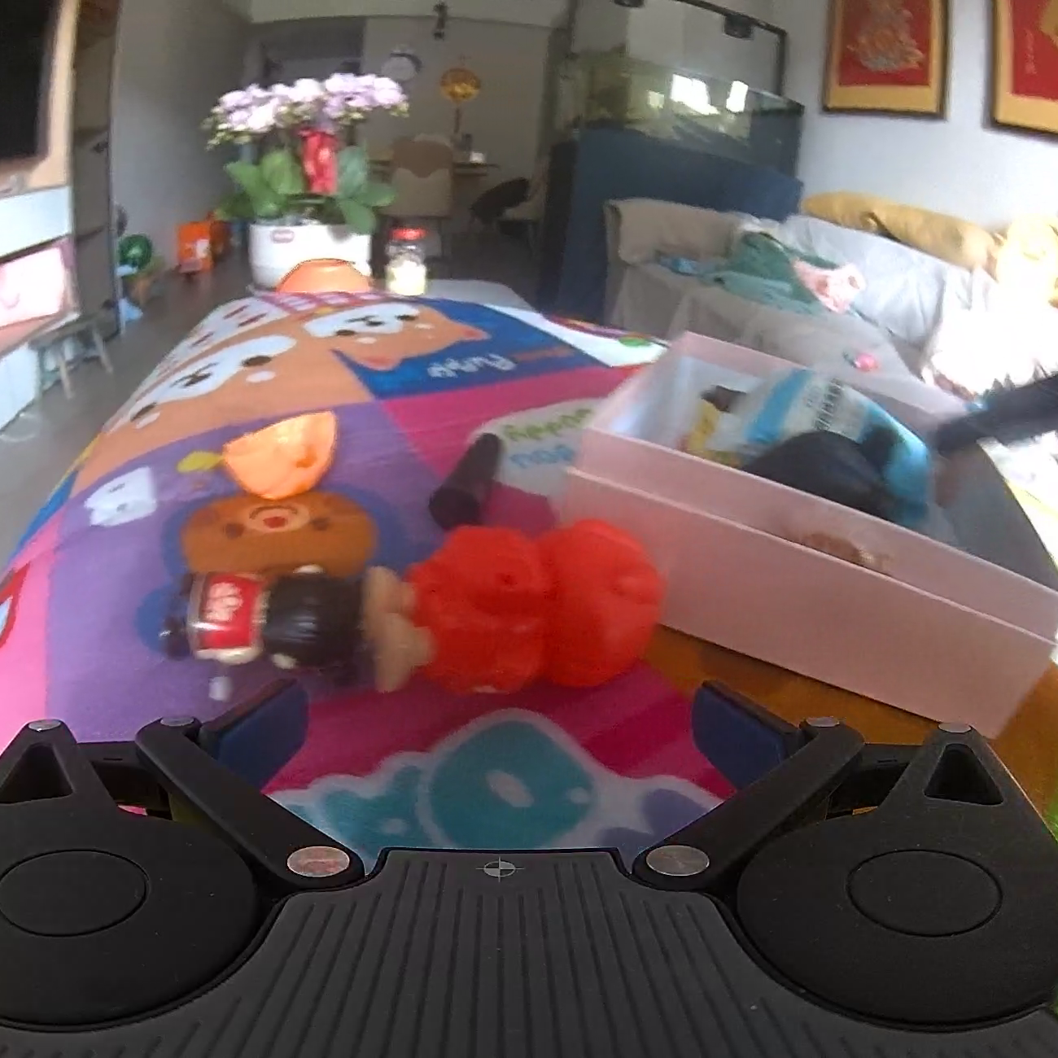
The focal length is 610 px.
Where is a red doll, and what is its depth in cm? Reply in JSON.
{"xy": [520, 607], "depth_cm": 16.3}
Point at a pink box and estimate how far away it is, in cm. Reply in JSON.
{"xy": [821, 603], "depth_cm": 18.2}
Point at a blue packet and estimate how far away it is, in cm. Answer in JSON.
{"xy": [837, 408], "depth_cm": 25.6}
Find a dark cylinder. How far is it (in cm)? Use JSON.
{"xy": [467, 485], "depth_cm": 27.6}
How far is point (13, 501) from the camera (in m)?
1.150
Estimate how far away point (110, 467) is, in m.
0.286
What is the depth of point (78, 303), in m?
1.826
